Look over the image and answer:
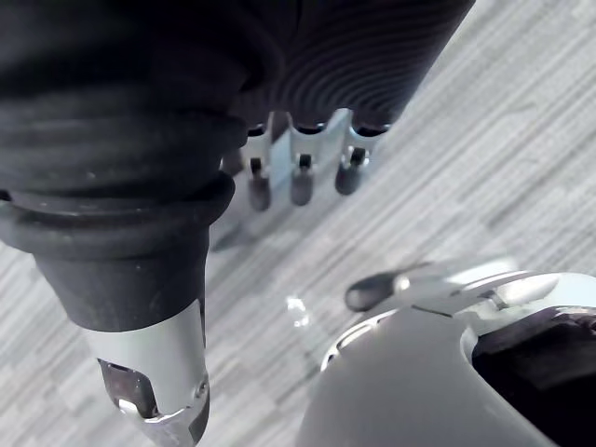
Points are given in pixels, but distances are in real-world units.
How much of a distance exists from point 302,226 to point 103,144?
529mm

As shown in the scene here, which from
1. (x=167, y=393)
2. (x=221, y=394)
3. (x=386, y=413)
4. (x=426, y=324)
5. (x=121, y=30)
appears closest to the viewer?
(x=121, y=30)

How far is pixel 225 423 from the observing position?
619 mm

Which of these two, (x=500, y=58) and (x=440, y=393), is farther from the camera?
(x=500, y=58)

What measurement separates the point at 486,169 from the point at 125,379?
0.614 meters

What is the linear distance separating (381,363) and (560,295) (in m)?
0.118

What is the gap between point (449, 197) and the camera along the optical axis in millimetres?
520

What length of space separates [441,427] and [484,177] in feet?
1.692

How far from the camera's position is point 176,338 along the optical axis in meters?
0.070

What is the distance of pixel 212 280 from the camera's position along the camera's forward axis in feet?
2.038

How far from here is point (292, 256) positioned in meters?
0.579

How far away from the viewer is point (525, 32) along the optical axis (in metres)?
0.499

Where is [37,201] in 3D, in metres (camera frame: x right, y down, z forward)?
(-0.046, -0.006, 0.050)

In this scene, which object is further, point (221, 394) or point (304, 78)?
point (221, 394)

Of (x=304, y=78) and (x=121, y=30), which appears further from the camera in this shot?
(x=304, y=78)

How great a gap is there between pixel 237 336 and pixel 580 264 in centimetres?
65.0

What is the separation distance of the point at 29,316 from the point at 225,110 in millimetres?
1086

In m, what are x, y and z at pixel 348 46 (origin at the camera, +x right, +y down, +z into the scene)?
(0.015, -0.047, 0.070)

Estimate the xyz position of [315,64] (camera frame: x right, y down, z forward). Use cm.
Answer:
(0.7, -4.5, 7.5)

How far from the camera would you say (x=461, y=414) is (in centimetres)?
13.0

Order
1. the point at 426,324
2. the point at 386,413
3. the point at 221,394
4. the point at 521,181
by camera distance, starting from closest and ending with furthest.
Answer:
1. the point at 386,413
2. the point at 426,324
3. the point at 521,181
4. the point at 221,394

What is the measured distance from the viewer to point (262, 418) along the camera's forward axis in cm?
59.8

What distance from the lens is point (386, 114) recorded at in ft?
0.336
